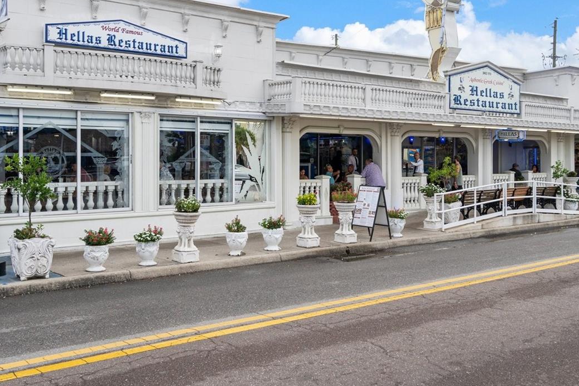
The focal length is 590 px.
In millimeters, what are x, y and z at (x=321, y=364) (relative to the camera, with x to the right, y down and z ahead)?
(289, 1589, 5634)

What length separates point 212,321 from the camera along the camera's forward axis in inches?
284

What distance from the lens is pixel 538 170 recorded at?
1039 inches

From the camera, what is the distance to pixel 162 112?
14.1 metres

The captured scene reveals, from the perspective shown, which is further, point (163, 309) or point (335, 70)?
point (335, 70)

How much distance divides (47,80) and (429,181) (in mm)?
10506

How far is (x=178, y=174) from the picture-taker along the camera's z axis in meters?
14.6

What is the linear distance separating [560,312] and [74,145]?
10126 millimetres

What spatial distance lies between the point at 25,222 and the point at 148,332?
5.78 meters

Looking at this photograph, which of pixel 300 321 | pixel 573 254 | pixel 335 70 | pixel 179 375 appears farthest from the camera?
pixel 335 70

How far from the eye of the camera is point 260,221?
52.1ft

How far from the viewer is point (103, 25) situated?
13161 millimetres

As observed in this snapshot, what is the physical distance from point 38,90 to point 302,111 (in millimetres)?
6501

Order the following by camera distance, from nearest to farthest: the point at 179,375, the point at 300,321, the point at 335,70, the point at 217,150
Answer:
the point at 179,375 → the point at 300,321 → the point at 217,150 → the point at 335,70

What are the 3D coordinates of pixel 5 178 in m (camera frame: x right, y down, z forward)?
(-4.92, -0.26, 10.09)

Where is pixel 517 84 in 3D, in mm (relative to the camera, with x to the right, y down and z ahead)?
(8450, -4034, 22127)

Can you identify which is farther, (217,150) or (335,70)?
(335,70)

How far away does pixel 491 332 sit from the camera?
670 cm

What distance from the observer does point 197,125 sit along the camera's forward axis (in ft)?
48.5

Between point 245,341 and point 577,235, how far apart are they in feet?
39.6

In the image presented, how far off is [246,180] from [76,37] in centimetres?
564

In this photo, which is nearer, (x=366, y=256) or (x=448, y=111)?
(x=366, y=256)

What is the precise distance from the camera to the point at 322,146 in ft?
63.2
